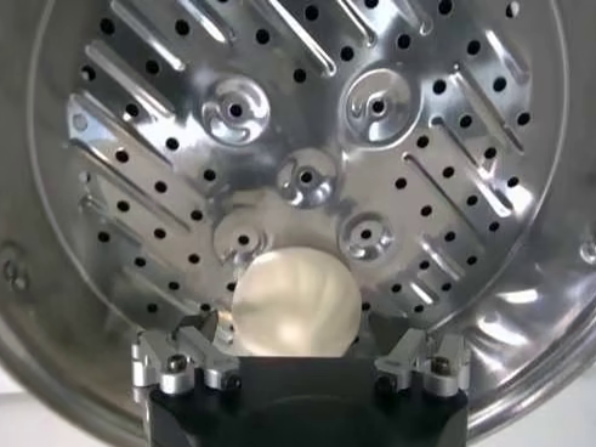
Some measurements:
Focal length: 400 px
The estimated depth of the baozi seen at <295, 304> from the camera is 23.7 cm.
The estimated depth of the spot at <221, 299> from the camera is 24.8 cm.
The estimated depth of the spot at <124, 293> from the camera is 23.9 cm.
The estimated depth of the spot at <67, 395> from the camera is 17.1 cm.
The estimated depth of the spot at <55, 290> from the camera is 20.1 cm.
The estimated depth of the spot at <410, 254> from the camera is 24.6 cm.
